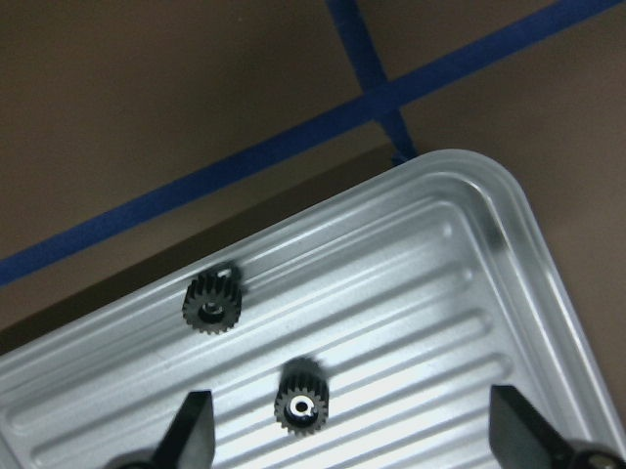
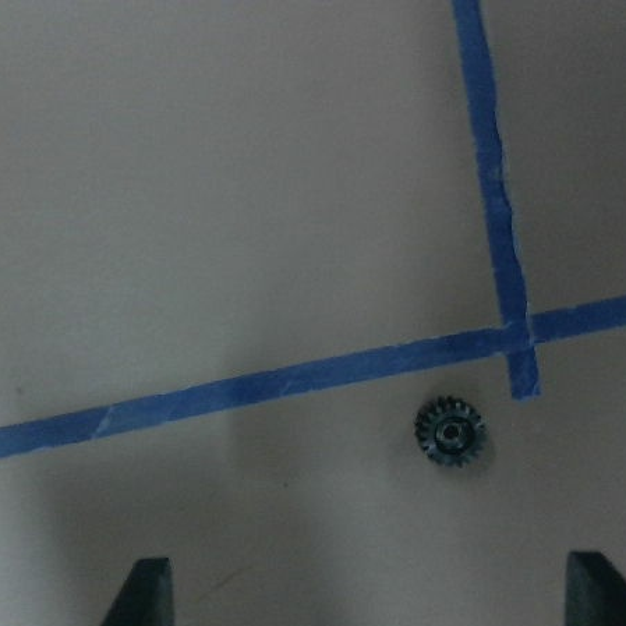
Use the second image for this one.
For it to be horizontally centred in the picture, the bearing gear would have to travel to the left.
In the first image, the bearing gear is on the left.
